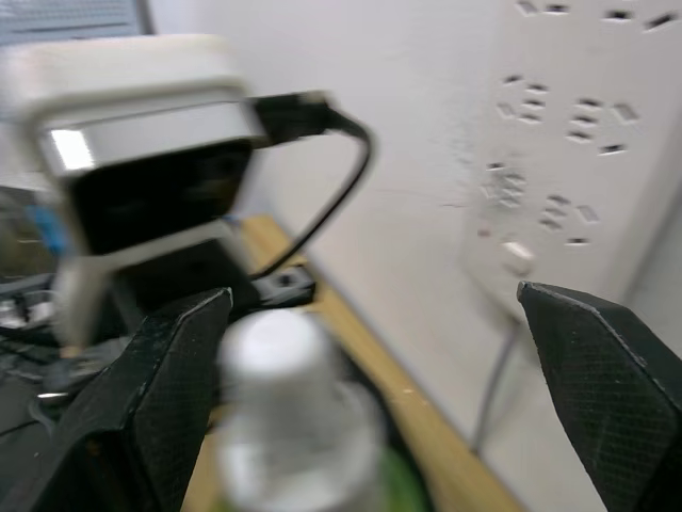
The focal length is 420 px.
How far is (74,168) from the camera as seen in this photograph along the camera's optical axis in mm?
87

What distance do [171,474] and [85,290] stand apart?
8.8 cm

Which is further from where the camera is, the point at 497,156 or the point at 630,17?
the point at 497,156

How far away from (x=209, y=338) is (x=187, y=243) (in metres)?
0.060

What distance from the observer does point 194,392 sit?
0.255 feet

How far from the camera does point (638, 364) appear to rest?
0.065 meters

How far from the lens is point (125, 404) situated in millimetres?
60

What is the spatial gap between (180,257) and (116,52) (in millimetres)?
64

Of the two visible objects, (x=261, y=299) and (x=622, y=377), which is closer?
(x=622, y=377)

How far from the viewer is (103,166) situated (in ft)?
0.293

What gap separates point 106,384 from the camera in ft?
0.212

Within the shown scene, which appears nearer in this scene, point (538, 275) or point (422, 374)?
point (538, 275)

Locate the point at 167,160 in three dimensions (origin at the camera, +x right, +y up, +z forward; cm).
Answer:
(-4.0, 2.2, 9.7)

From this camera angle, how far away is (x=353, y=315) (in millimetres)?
509

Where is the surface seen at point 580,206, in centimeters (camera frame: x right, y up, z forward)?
(11.2, 2.2, 19.3)

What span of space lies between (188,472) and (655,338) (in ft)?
0.277

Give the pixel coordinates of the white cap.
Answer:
[281, 353]

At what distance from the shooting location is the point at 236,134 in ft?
0.339
